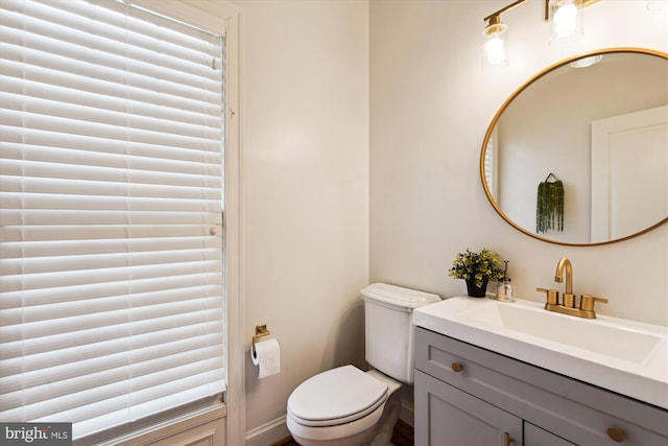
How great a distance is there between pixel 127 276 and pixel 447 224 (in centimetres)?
150

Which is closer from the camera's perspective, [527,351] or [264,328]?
[527,351]

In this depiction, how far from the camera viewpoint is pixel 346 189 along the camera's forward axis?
1917 millimetres

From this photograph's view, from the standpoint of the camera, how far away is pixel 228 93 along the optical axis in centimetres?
142

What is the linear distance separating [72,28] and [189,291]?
3.59 feet

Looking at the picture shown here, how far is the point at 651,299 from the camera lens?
0.99 metres

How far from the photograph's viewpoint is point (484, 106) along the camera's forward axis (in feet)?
4.63

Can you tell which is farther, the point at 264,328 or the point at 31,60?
the point at 264,328

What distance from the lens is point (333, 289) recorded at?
6.09 ft

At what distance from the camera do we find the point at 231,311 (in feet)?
4.67

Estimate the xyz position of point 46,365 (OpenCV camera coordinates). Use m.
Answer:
(-1.01, 0.50, 1.03)

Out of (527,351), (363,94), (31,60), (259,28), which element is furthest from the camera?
(363,94)

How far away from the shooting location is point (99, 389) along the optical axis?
113 centimetres

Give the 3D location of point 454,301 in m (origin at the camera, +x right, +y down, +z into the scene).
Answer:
(0.54, 0.35, 1.32)

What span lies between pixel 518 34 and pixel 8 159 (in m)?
2.01

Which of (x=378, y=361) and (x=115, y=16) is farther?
(x=378, y=361)

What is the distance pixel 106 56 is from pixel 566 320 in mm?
1987

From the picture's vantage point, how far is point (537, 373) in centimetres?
85

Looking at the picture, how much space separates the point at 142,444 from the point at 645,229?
2051 millimetres

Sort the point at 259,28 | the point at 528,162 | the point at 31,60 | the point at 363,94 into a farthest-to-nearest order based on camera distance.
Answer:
the point at 363,94 > the point at 259,28 > the point at 528,162 > the point at 31,60

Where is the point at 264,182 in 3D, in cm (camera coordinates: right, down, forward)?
(-37, -22, 157)

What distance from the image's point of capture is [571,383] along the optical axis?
78cm

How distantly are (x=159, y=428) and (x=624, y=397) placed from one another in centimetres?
159
